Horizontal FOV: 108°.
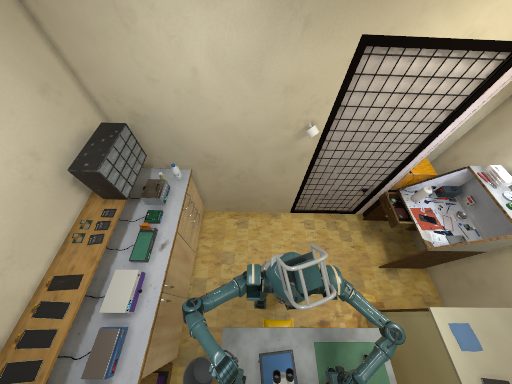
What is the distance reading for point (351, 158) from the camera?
5.750 feet

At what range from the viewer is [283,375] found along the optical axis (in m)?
0.916

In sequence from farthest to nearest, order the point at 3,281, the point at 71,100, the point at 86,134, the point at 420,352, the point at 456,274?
the point at 456,274 → the point at 420,352 → the point at 86,134 → the point at 71,100 → the point at 3,281

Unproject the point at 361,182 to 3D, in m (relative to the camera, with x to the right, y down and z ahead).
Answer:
(1.160, -0.104, 2.069)

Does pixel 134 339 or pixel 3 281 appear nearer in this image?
pixel 3 281

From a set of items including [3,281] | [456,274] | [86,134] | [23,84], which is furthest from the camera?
[456,274]

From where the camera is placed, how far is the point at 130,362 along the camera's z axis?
1.067 m

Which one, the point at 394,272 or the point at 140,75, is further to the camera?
the point at 394,272

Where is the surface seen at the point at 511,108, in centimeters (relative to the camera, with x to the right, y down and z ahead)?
(212.0, -69.3, 156.2)

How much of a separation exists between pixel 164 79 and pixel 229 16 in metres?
0.517

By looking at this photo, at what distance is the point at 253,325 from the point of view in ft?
6.279

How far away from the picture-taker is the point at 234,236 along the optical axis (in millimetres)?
2415

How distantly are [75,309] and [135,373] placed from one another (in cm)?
50.0

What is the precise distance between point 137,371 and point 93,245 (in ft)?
2.443

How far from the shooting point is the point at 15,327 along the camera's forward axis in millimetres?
867

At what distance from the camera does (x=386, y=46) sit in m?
0.995

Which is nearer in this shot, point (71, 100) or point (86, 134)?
point (71, 100)

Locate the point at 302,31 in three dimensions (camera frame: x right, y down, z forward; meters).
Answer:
(0.234, -0.806, 0.945)

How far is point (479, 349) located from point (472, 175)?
142.7cm

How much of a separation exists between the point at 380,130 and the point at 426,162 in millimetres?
993

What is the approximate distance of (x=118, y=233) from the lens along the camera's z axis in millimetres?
1470

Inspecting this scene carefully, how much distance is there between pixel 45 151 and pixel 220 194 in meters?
1.446

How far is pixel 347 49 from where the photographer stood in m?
1.008
